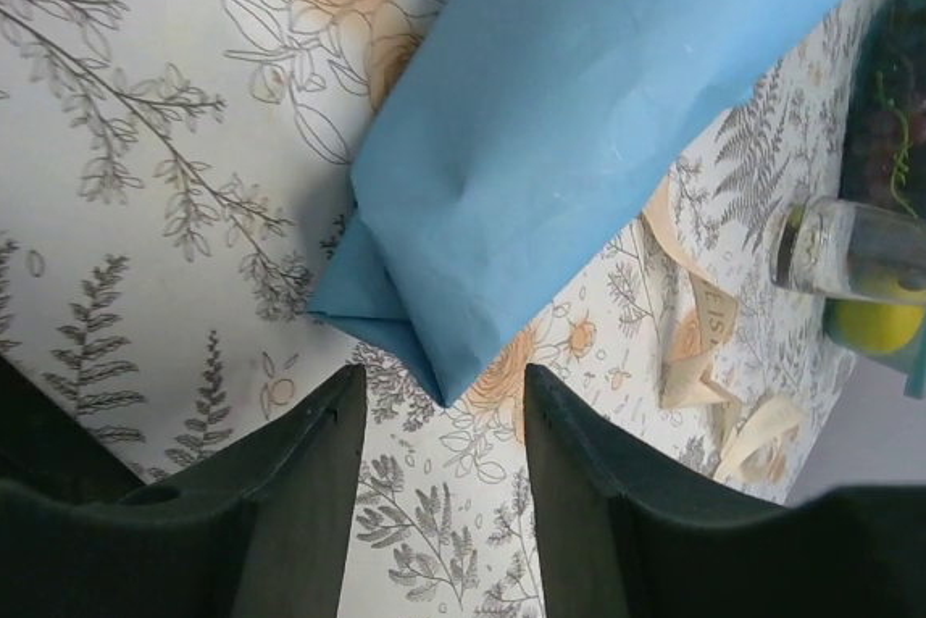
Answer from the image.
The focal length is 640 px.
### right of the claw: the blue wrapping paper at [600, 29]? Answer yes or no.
Yes.

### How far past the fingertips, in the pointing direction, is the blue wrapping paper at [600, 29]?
Roughly 65 millimetres.

